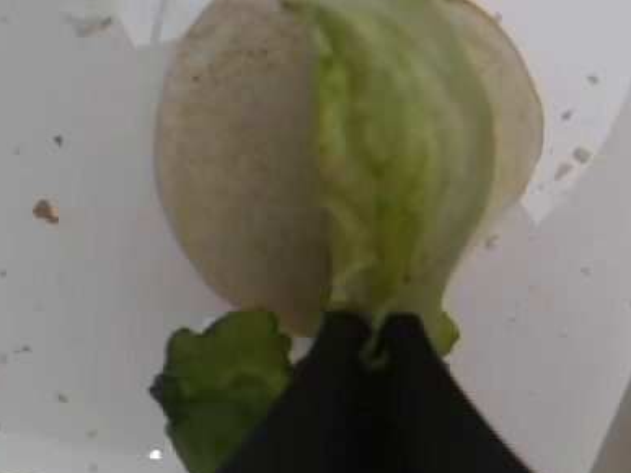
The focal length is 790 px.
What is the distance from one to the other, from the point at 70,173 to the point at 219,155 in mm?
40

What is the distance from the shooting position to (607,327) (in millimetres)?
214

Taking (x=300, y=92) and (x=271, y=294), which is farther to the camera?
(x=271, y=294)

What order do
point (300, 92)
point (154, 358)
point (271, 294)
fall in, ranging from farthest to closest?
point (154, 358), point (271, 294), point (300, 92)

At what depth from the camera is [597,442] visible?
229mm

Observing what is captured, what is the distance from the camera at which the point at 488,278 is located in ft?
0.680

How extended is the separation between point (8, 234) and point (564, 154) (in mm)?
137

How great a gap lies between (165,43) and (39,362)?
9.1 centimetres

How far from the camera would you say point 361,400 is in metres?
0.100

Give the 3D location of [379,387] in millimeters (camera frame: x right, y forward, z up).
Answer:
(8, 107, -20)

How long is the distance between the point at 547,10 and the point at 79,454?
16.8cm

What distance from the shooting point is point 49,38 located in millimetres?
182

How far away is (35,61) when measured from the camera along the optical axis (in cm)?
18.4

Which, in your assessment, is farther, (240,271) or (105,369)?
(105,369)

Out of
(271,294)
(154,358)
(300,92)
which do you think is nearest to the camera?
(300,92)

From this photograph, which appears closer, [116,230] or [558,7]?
[558,7]

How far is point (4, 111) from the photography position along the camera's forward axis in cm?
18.9

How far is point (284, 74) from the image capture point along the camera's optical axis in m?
0.170

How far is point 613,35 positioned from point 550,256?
0.059 meters

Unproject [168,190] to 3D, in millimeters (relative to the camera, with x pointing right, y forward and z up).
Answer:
(-33, 185, 11)

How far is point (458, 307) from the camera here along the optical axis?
0.691 feet

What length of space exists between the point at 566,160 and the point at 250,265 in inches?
3.22

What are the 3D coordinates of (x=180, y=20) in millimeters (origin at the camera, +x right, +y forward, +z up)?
(-31, 180, 49)
